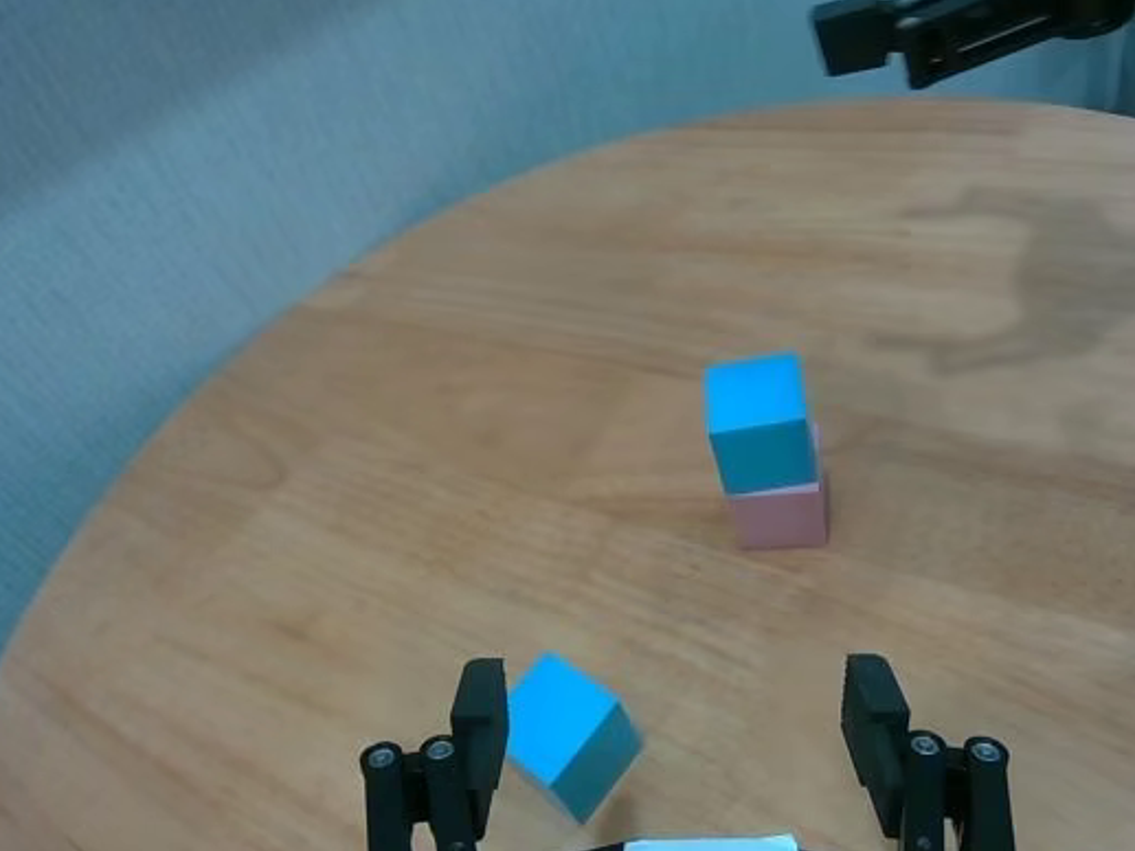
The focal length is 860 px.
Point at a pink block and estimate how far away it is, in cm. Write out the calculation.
Position in the image: (789, 516)
Opposite edges: (736, 528), (827, 511)
Span in pixels = √((827 - 736)² + (528 - 511)²) = 93 px
Real span ≈ 3.1 cm
Depth = focal length · real span / span in pixels = 860 · 3.1 / 93 = 28.7 cm
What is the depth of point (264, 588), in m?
0.351
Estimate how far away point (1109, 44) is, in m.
1.160
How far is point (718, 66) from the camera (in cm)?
66.5
